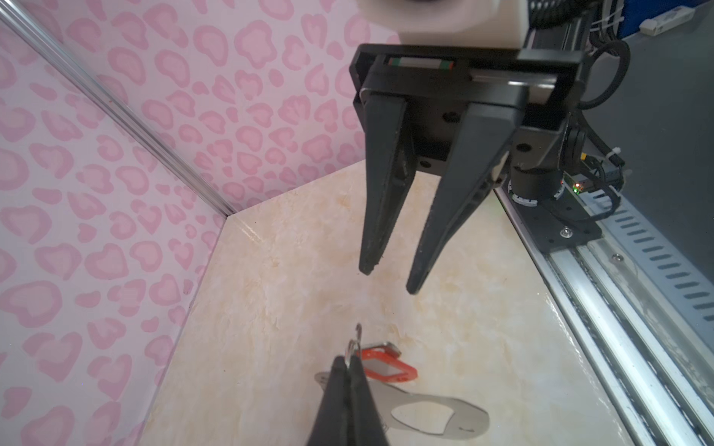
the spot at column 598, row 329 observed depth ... 0.294 metres.
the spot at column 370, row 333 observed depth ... 0.393 metres.
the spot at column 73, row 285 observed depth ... 0.449 metres.
